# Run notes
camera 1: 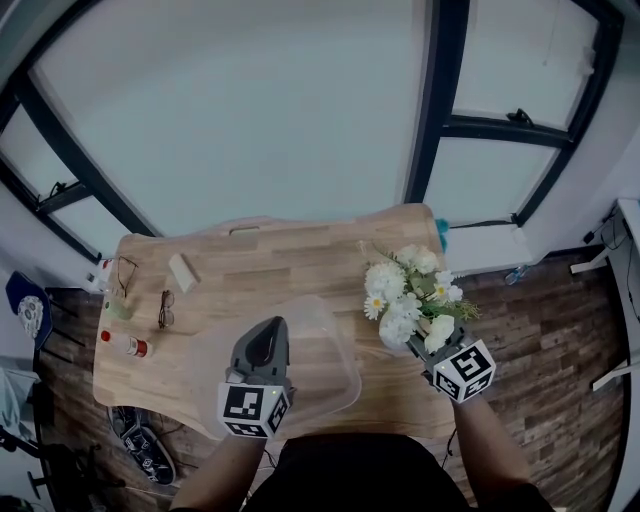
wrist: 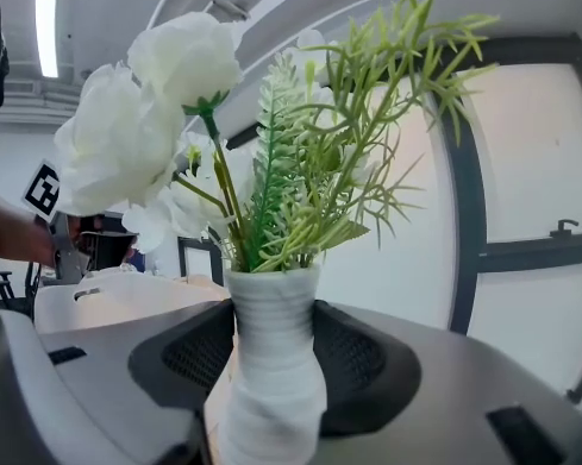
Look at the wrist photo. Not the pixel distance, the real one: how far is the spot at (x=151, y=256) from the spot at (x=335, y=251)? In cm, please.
235

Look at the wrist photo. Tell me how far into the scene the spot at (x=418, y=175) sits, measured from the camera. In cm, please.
64

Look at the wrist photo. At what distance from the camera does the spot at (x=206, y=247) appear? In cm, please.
161

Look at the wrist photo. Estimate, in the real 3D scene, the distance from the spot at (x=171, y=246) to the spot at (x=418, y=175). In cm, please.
238

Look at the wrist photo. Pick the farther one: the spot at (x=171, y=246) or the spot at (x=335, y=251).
spot at (x=171, y=246)

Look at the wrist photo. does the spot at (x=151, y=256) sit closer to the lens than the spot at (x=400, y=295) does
No

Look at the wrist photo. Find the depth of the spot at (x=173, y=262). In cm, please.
193

